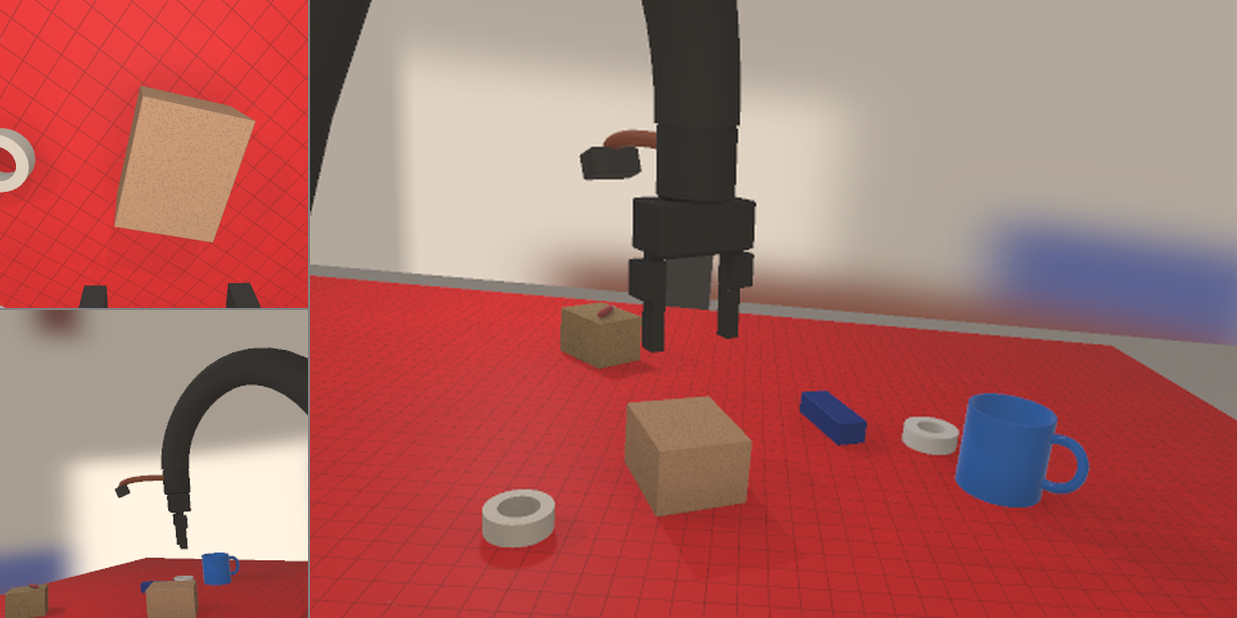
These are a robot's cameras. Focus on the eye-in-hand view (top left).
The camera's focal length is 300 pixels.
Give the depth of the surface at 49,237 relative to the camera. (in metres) 0.304 metres
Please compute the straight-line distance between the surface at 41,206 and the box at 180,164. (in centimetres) 15.3 centimetres
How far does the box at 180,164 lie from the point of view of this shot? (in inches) 8.7 inches
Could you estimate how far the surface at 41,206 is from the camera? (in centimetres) 29.2 centimetres
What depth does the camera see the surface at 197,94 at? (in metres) 0.267 metres
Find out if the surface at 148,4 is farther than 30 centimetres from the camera no
